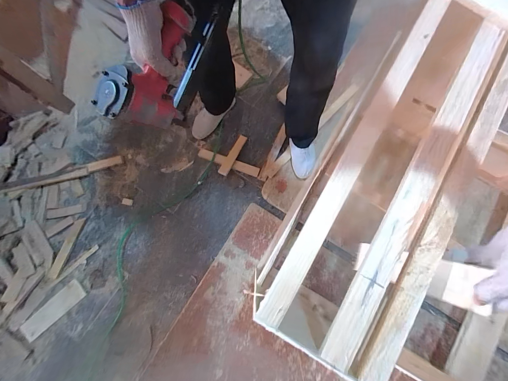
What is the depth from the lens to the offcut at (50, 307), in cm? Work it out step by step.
Edges: (23, 335), (81, 285)
Real size across the line of sight: about 30.1 cm
Apparent size = sqrt((81 - 23)^2 + (335 - 285)^2) = 77 px
Focal length: about 240 px
Depth = focal length * real size / apparent size = 240 * 30.1 / 77 = 93.8 cm
